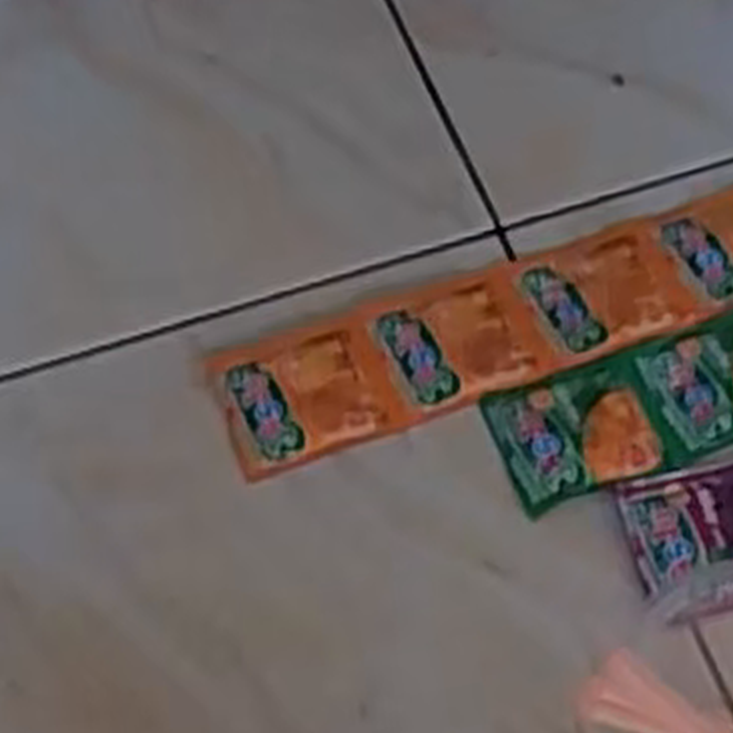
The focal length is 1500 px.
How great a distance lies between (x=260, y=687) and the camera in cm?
64.3

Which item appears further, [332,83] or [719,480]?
[332,83]

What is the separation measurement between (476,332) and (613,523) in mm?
123

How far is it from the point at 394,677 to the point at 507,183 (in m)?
0.282

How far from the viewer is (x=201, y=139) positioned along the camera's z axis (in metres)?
0.840

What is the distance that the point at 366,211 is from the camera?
31.17 inches

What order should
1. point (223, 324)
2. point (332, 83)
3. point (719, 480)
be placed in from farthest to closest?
point (332, 83)
point (223, 324)
point (719, 480)

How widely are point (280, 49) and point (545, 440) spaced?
0.303m

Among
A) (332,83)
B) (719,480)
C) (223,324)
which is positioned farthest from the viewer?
(332,83)

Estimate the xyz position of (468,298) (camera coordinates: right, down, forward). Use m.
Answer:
(0.051, -0.034, 0.742)

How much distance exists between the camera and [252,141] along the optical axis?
2.721ft

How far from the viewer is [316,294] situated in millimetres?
764

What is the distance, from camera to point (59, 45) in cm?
86.7

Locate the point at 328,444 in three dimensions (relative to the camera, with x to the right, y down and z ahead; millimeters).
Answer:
(-17, 36, 711)

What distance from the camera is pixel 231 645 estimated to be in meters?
0.656

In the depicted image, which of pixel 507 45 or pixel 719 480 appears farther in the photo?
pixel 507 45

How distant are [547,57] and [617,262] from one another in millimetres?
153

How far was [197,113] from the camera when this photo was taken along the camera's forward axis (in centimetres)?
84.6

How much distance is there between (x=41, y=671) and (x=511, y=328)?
267 millimetres

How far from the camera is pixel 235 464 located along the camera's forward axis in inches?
27.76

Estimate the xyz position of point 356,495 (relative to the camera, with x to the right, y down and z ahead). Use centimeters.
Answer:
(-0.4, 5.8, 69.0)

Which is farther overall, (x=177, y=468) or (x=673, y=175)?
(x=673, y=175)

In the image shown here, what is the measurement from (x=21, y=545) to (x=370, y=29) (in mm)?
350
